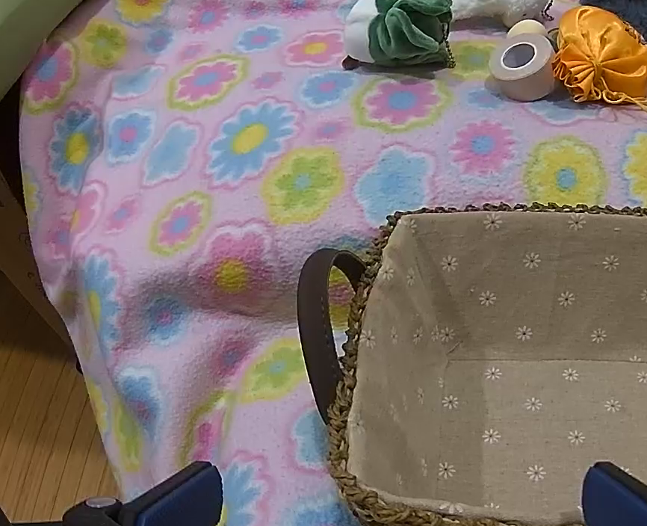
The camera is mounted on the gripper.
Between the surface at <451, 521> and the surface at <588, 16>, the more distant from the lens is the surface at <588, 16>.
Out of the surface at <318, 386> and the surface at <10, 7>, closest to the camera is the surface at <318, 386>.
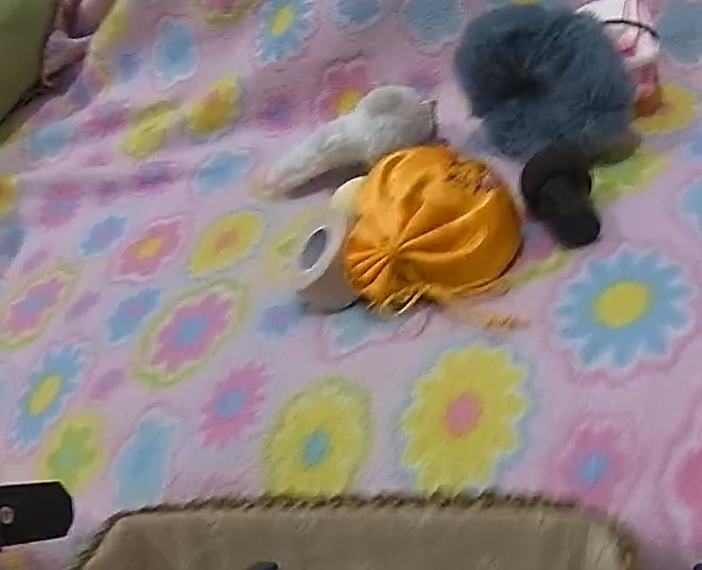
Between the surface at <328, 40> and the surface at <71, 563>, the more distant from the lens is the surface at <328, 40>.
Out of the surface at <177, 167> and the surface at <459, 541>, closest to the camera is the surface at <459, 541>.
